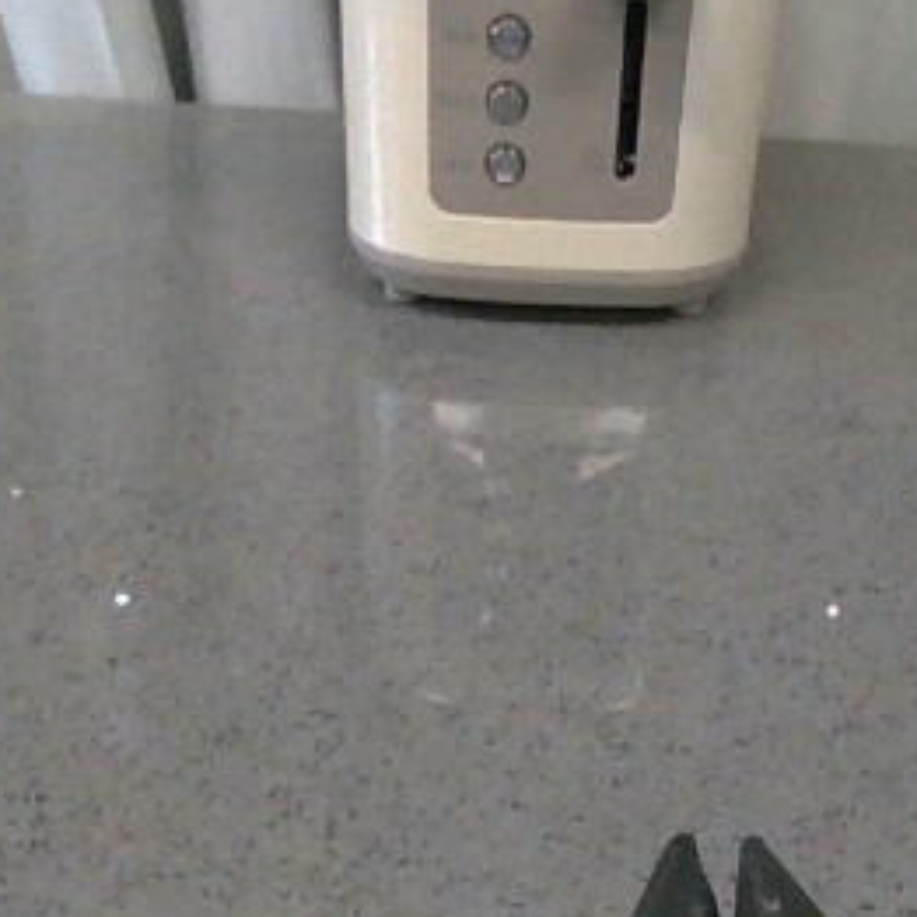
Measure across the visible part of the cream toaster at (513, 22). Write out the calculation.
Actual span: about 14.2 cm
Endpoints: (344, 22), (775, 22)
Apparent span = 775 - 344 = 431 px
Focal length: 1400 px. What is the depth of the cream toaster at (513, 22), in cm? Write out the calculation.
Depth = focal length * actual span / apparent span = 1400 * 14.2 / 431 = 46.1 cm
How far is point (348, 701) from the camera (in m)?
0.33
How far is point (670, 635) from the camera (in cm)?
36.2
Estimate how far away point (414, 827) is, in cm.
29.9
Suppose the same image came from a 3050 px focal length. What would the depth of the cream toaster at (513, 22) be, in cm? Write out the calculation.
Depth = focal length * actual span / apparent span = 3050 * 14.2 / 431 = 100.5 cm
